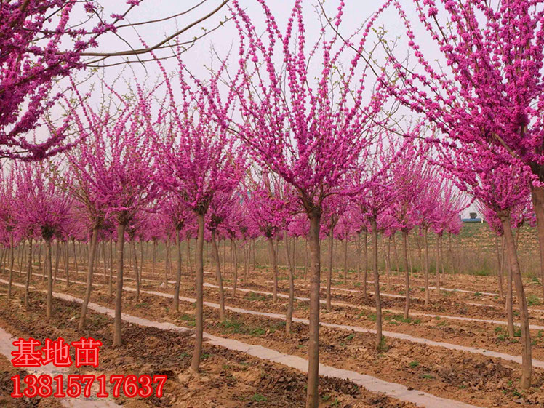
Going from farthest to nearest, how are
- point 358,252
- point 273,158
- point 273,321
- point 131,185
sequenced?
point 358,252 → point 273,321 → point 131,185 → point 273,158

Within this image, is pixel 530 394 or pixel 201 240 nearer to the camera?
pixel 530 394

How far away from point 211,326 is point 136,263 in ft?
21.5

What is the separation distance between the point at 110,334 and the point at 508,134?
1042 cm

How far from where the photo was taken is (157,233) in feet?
99.5

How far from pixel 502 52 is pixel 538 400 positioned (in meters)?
4.99

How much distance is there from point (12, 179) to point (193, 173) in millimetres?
12092

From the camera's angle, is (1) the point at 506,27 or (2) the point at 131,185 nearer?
(1) the point at 506,27

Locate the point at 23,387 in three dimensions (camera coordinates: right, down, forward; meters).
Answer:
(-4.18, 3.08, 7.74)

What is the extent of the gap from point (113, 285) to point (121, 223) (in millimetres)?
13916

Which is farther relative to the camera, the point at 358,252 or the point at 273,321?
the point at 358,252

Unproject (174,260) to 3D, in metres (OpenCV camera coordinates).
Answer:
(-10.10, 5.82, 47.87)

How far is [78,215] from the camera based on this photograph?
17.0 m

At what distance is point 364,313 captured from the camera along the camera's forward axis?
1370 centimetres

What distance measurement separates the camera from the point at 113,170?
10.3m

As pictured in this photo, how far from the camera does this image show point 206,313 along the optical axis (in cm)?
1473

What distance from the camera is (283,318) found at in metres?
13.6

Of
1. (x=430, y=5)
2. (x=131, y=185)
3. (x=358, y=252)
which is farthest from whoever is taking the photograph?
(x=358, y=252)

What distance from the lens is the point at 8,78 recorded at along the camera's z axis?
4.00 metres

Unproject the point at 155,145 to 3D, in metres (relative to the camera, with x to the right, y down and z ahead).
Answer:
(-2.27, -1.15, 8.96)

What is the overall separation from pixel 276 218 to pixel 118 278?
5593mm

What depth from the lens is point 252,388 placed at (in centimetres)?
726

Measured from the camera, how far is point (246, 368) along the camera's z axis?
823 cm
